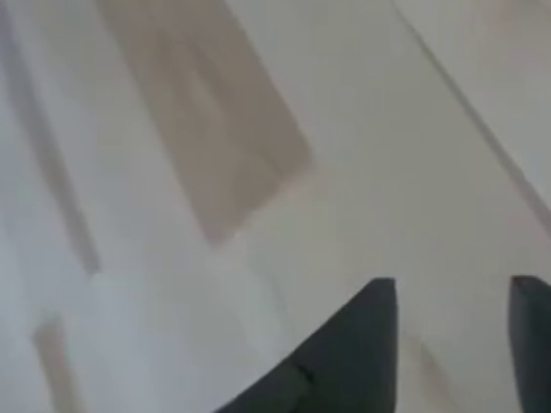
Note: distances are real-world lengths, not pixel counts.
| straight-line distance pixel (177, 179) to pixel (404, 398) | 101 mm |
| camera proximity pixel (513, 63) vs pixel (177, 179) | pixel (513, 63) |
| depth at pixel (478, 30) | 149 mm |
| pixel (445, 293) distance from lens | 147 mm |
